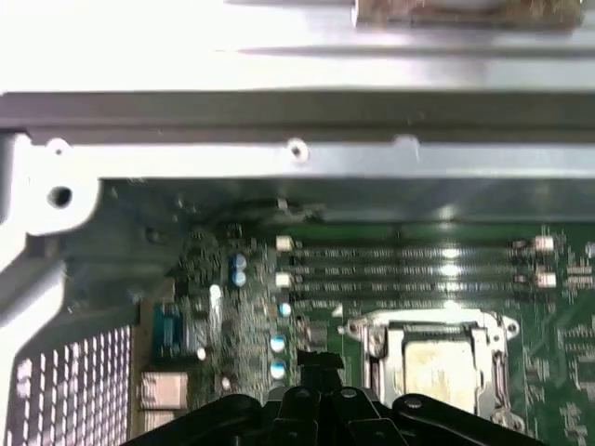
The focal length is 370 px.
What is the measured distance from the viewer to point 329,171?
7.7 centimetres

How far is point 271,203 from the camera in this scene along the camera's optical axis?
6.97 inches

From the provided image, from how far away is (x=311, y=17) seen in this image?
266mm

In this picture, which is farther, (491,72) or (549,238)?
(491,72)

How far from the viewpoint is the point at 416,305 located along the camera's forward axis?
0.726 feet

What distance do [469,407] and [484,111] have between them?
0.19 meters

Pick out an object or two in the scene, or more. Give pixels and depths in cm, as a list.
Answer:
- cpu (438,374): 21.1 cm

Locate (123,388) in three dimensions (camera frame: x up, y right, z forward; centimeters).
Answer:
(-7.8, -8.4, 17.7)

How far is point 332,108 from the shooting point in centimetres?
7.8

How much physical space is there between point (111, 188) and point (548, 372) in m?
0.25

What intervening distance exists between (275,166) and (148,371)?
0.533ft

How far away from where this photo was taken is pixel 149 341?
0.20m

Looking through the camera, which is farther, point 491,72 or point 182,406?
point 491,72

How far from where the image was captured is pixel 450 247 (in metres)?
0.23

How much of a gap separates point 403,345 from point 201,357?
116 millimetres

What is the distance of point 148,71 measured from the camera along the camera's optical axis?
0.25 m

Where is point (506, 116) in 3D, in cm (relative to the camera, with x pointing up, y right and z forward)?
(2.4, 4.5, 7.7)
